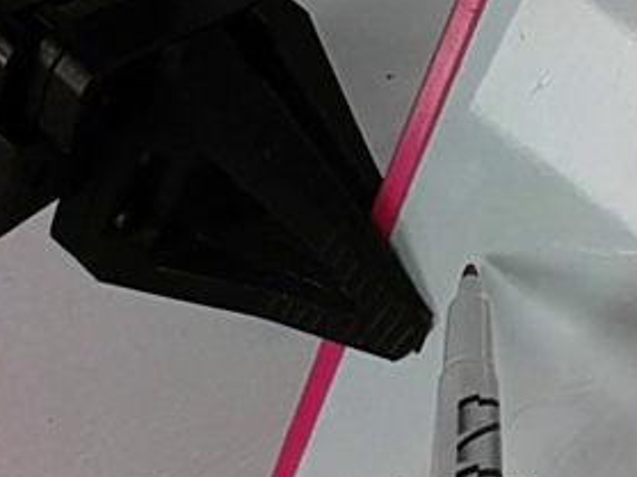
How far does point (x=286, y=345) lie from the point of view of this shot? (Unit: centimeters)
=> Roughly 34 cm.
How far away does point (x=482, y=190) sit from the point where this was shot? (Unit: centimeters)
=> Roughly 16 cm.
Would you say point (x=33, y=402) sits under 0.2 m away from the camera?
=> No.
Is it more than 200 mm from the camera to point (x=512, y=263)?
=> No.
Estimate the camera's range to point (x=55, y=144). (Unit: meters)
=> Roughly 0.16 m.
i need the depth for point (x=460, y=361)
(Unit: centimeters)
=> Roughly 13 cm.
